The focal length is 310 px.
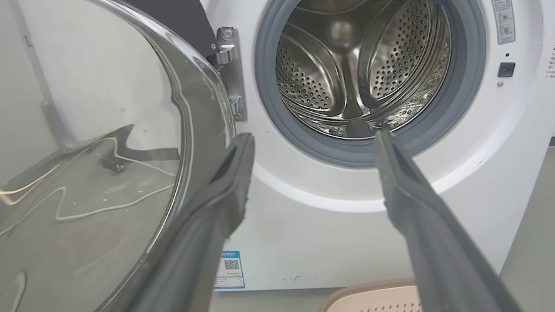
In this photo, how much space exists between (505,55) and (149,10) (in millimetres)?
467

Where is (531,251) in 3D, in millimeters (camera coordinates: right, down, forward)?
(628, 244, 697)

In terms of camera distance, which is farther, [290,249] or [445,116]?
[290,249]

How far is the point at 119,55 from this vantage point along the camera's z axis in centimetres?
25.2

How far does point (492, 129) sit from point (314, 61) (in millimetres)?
471

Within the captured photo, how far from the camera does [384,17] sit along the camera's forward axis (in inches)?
28.42

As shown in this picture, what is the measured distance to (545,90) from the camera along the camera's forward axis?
395mm

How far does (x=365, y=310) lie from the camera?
529 millimetres

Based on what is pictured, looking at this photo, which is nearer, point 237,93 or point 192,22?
point 192,22

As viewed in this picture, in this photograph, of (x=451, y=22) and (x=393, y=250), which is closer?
(x=451, y=22)

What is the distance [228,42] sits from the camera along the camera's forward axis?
16.90 inches

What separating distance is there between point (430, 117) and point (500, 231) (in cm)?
27.7

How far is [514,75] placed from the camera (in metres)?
0.41

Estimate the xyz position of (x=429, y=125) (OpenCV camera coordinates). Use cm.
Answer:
(24.9, -4.8, 47.5)

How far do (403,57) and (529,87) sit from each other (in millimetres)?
375

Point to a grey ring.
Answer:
(269, 94)

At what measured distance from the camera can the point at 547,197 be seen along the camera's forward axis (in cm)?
84.3

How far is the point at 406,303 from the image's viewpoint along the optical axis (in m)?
0.53
